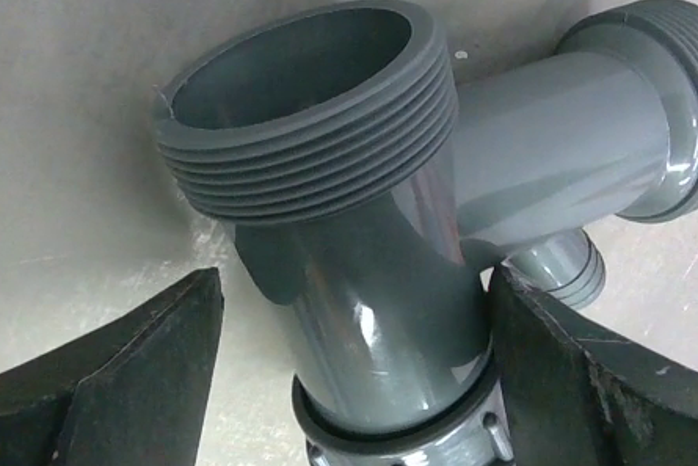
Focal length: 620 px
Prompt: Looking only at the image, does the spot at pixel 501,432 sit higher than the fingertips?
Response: No.

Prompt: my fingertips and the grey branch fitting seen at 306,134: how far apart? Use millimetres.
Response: 63 millimetres.

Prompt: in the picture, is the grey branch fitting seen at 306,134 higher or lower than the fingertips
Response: Higher.

